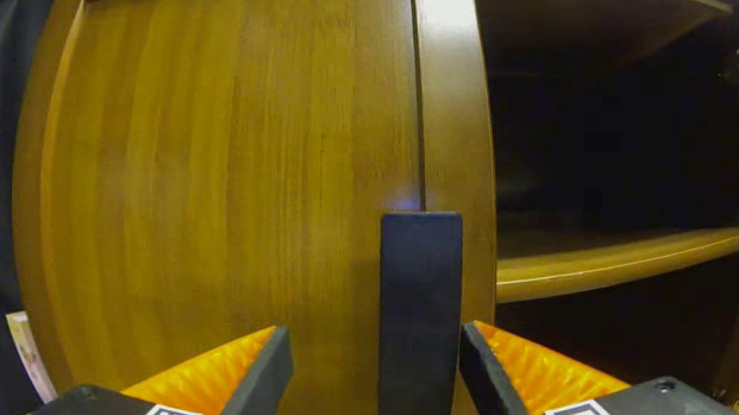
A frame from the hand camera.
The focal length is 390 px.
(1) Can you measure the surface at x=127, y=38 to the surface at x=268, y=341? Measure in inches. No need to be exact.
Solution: about 8 in
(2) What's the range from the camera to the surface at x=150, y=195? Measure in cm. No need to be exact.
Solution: about 17 cm
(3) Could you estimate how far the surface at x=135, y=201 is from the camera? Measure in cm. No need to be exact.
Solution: about 17 cm
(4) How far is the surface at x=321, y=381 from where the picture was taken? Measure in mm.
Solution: about 174 mm
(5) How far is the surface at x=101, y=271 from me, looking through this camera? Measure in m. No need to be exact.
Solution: about 0.17 m
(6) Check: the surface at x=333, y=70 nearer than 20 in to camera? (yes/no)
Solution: yes
